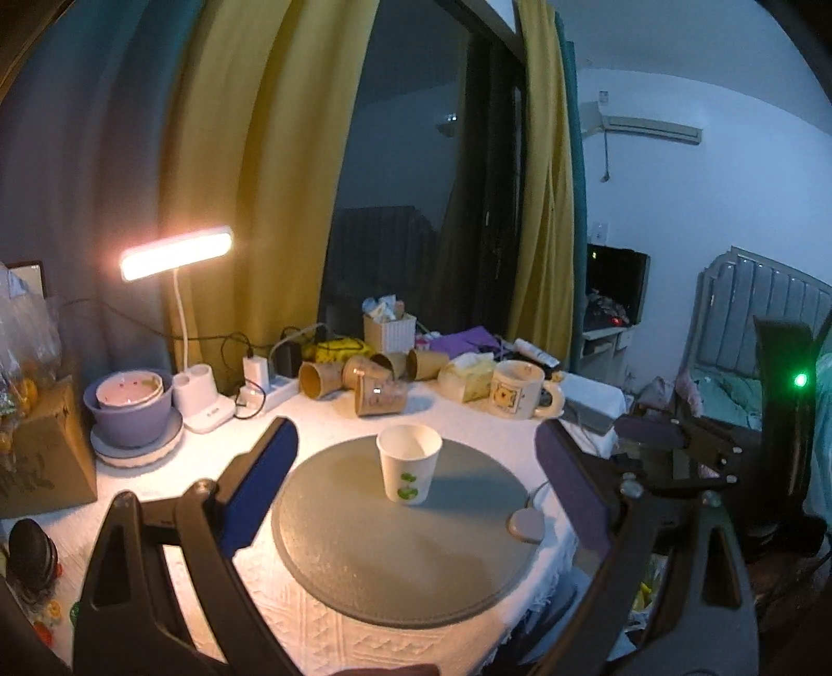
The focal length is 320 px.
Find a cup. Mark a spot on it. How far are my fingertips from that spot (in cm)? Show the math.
Where the fingertips would meet: pixel (413, 421), depth ≈ 13.1 cm
Cup: pixel (408, 449), depth ≈ 37.9 cm
Forward = object depth - fingertip depth = 37.9 - 13.1 = 24.8 cm
Right of the fingertips ≈ -0.6 cm
Down from the fingertips ≈ 10.4 cm
Total distance = √(forward² + right² + down²) = √(24.8² + (-0.6)² + 10.4²) = 26.9 cm
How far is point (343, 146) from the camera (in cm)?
52.8
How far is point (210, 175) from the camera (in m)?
0.40
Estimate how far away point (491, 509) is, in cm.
33.9
